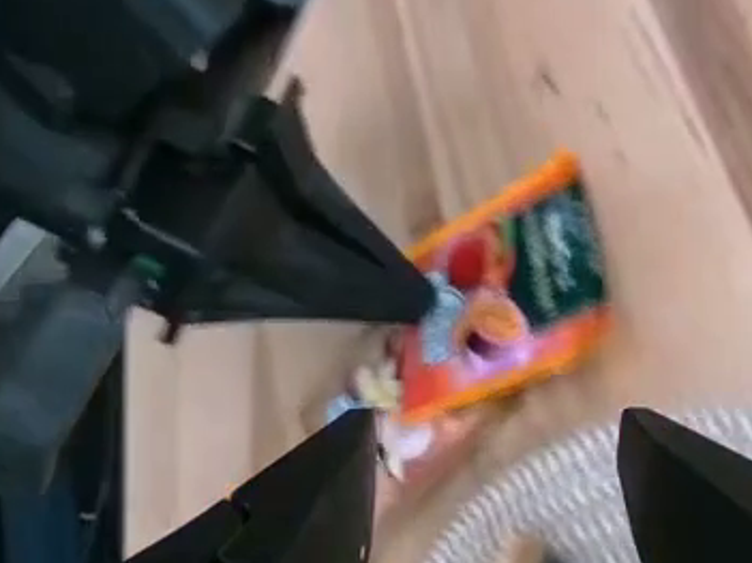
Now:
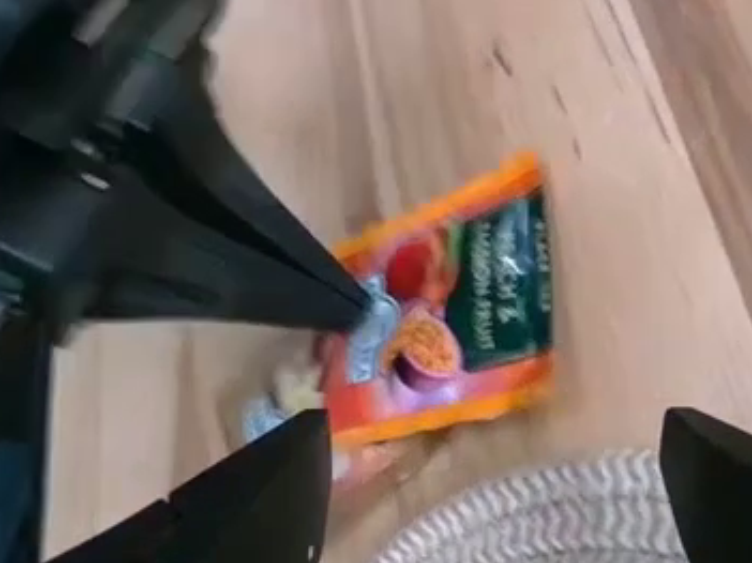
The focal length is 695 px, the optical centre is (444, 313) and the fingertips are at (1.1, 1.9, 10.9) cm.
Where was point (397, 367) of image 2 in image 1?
[469, 342]
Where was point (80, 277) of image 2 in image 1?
[215, 263]
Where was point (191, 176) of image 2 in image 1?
[295, 183]
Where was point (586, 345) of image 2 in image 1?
[636, 307]
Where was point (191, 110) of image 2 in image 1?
[289, 128]
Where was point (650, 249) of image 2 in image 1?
[686, 229]
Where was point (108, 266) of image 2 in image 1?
[232, 258]
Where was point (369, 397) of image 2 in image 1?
[446, 373]
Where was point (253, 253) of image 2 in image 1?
[344, 251]
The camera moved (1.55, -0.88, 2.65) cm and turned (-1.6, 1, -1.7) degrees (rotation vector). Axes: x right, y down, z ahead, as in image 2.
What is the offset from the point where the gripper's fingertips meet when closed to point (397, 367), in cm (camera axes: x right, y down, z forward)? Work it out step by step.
Match in image 1: (469, 342)
Lens distortion: small
Corrected for the turn = (469, 342) rotated by (1.6, -1, 1.7) degrees = (456, 323)
Shift in x = 456 - 397 = 59 px
Pixels from centre = 456 - 444 = 12 px
Depth = (focal length * move right - pixels from centre * move ahead) / shift = (695 * 1.55 - 12 * 2.65) / 59 = (1077.25 - 31.8) / 59 = 1045.45 / 59 = 17.7 cm
Right of the camera = (x - centre x) * depth / focal length = (397 - 444) * 17.7 / 695 = -1.2 cm
Down from the camera = (y - centre y) * depth / focal length = (367 - 313) * 17.7 / 695 = 1.4 cm
Offset = (right, down, depth) - fingertips = (-1.2, 1.4, 17.7) - (1.1, 1.9, 10.9) = (-2.3, -0.5, 6.8) cm
Would the fingertips close on that exact spot? no
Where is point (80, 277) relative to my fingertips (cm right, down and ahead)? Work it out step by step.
Match in image 1: (215, 263)
Lens distortion: small
Corrected for the turn = (215, 263) rotated by (1.6, -1, 1.7) degrees = (203, 236)
Shift in x = 203 - 80 = 123 px
Pixels from centre = 203 - 444 = -241 px
Depth = (focal length * move right - pixels from centre * move ahead) / shift = (695 * 1.55 - (-241) * 2.65) / 123 = (1077.25 - (-638.65)) / 123 = 1715.9 / 123 = 14.0 cm
Right of the camera = (x - centre x) * depth / focal length = (80 - 444) * 14.0 / 695 = -7.3 cm
Down from the camera = (y - centre y) * depth / focal length = (277 - 313) * 14.0 / 695 = -0.7 cm
Offset = (right, down, depth) - fingertips = (-7.3, -0.7, 14.0) - (1.1, 1.9, 10.9) = (-8.4, -2.6, 3.1) cm
Would the fingertips close on that exact spot? no
